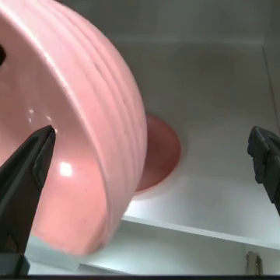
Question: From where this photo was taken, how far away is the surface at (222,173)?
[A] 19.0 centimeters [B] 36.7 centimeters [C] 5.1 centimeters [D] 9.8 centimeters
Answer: B

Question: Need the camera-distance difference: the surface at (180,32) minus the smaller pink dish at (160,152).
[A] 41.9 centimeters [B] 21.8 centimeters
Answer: B

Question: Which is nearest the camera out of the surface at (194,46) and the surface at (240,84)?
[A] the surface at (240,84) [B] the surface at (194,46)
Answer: A

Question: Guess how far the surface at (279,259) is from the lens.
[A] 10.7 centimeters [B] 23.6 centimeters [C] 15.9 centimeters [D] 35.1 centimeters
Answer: D

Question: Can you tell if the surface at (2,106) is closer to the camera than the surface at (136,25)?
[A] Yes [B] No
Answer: A

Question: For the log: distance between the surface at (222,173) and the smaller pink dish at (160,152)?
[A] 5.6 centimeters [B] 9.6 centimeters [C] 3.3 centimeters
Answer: B

